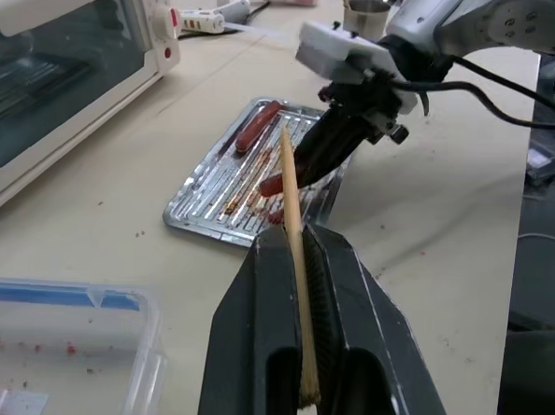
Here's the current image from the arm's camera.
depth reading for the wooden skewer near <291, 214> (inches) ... 4
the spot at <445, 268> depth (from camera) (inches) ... 11
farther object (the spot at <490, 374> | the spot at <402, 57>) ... spot at <402, 57>
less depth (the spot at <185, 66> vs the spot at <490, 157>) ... spot at <490, 157>
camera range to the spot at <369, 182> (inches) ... 14
